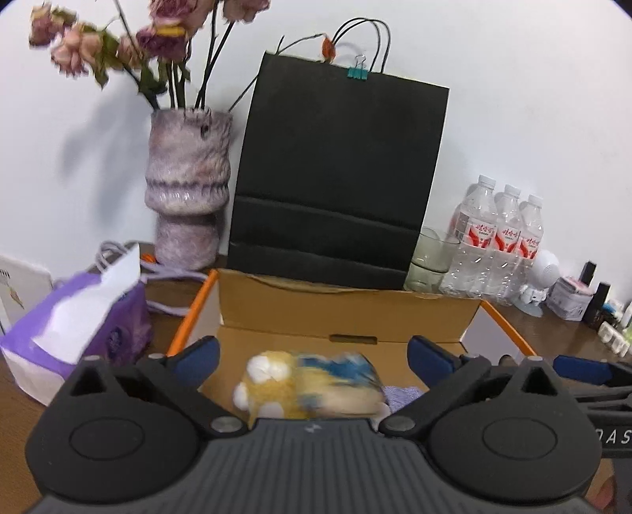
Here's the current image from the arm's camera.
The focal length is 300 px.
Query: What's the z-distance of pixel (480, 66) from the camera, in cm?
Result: 37.3
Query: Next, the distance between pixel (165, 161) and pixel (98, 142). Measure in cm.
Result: 28.5
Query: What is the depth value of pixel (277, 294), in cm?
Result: 30.8
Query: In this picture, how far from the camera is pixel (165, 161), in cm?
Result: 34.0
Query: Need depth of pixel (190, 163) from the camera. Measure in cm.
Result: 34.8
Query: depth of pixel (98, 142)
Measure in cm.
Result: 44.2
